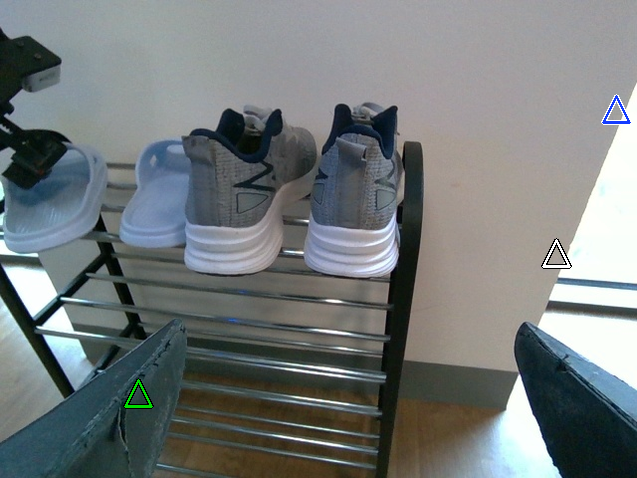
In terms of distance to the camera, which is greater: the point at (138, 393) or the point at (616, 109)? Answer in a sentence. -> The point at (616, 109), it's more distant.
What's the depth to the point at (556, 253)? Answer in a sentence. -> I'd estimate 22.7 in.
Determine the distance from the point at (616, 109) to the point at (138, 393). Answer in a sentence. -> I get 22.9 in.
